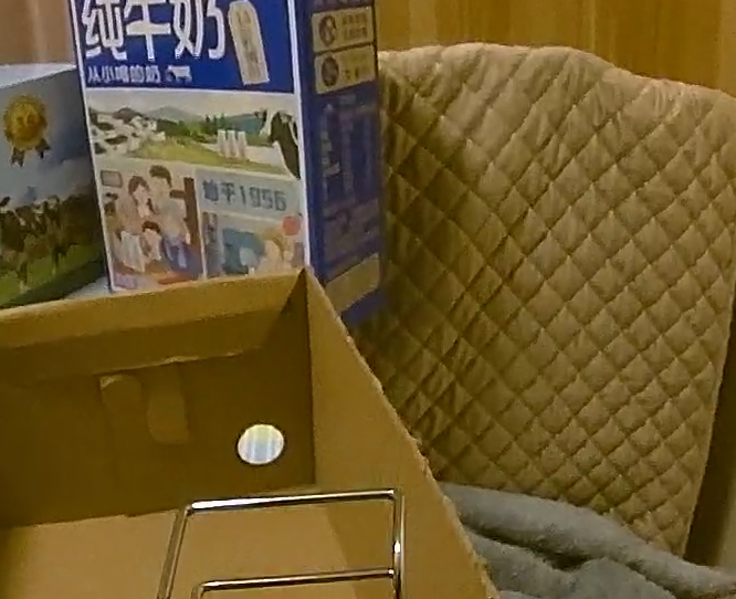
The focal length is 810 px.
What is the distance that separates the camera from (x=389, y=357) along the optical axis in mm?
718

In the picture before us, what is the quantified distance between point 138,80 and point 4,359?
0.977 ft

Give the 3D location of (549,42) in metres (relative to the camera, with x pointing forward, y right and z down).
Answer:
(0.717, 0.169, -0.235)

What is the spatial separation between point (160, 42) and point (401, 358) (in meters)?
0.33

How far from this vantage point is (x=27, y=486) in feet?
1.33

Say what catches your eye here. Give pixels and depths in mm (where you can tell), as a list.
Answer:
- quilted chair [549,258]: 726 mm
- bent metal wire rack [285,581]

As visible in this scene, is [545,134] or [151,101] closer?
[151,101]

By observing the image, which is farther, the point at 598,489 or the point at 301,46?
the point at 598,489

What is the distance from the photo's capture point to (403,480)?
0.28 metres

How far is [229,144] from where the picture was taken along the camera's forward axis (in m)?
0.58

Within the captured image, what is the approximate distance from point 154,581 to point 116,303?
0.457 ft

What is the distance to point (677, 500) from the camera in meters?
0.80

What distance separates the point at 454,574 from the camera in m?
0.23

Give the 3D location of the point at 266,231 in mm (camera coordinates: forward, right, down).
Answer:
(592, -71, -49)

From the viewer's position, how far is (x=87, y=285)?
73.0cm

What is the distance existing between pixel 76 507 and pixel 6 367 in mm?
92

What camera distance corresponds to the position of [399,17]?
0.69 metres

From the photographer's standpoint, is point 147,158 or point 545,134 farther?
point 545,134
